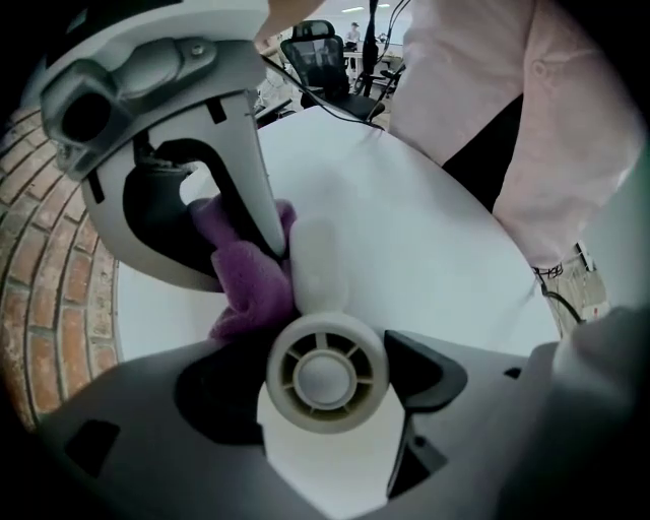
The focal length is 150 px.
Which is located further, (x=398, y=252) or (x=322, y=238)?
(x=398, y=252)

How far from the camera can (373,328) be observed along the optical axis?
10.8cm

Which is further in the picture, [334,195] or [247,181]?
[334,195]

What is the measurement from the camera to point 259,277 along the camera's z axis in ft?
0.232

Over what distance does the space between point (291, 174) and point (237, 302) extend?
0.166 m

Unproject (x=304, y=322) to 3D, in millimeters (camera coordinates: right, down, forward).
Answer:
(-13, 38, 84)

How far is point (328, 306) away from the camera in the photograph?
0.320 ft

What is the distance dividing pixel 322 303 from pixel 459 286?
0.400 feet

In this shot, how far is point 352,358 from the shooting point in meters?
0.078

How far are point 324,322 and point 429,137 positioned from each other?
24.3 centimetres

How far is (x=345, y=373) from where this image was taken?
0.073m

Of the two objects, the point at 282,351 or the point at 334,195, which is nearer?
the point at 282,351

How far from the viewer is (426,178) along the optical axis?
6.03 inches

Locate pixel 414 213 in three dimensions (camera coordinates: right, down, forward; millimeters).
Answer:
(89, -45, 138)

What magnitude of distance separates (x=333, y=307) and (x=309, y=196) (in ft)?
0.391

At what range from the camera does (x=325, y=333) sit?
8.3 cm

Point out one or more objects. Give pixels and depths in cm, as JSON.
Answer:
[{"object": "small white fan", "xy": [325, 374], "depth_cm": 7.3}]

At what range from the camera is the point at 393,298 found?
114mm
